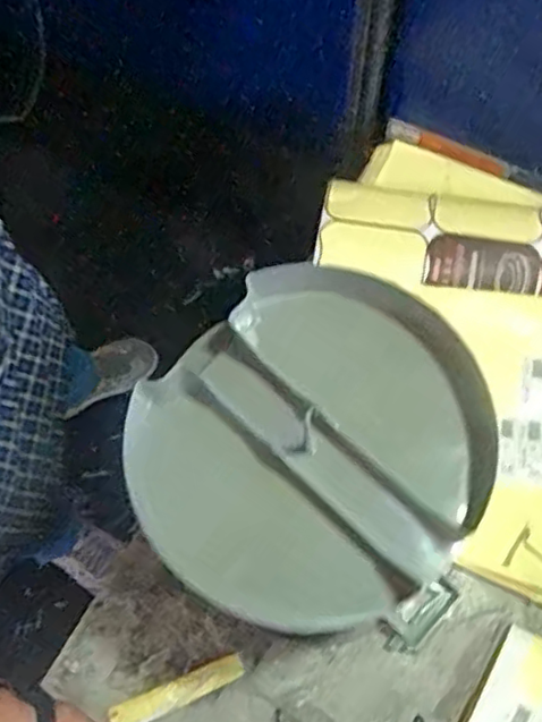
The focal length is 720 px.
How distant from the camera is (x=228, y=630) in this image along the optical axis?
0.615 m

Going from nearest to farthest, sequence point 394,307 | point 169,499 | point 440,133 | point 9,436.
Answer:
point 169,499
point 394,307
point 9,436
point 440,133

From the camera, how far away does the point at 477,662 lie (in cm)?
59.8

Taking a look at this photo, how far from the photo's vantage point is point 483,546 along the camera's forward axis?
2.050 feet

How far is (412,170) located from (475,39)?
0.160 metres

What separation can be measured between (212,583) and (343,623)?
74mm

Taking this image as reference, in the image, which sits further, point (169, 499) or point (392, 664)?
point (392, 664)

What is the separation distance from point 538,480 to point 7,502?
1.656 ft

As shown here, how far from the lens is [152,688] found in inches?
23.58

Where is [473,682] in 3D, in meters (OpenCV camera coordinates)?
(0.171, 0.272, 0.590)

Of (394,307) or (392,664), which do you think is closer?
(394,307)

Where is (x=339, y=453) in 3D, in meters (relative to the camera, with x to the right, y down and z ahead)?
(0.042, 0.057, 0.432)

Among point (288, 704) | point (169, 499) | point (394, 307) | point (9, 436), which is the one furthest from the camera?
point (9, 436)

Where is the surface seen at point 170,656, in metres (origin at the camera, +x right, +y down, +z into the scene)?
(-0.088, 0.259, 0.613)

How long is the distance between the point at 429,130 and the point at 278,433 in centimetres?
46.5

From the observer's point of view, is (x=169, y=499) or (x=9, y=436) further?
(x=9, y=436)

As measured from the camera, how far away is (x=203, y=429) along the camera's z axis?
43.7 centimetres

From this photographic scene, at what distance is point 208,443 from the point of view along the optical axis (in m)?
0.433

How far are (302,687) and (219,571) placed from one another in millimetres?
273

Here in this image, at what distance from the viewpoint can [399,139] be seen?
78.2 centimetres

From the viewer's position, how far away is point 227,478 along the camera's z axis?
424mm

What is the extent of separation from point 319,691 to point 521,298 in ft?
1.348

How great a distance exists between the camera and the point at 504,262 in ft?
2.301
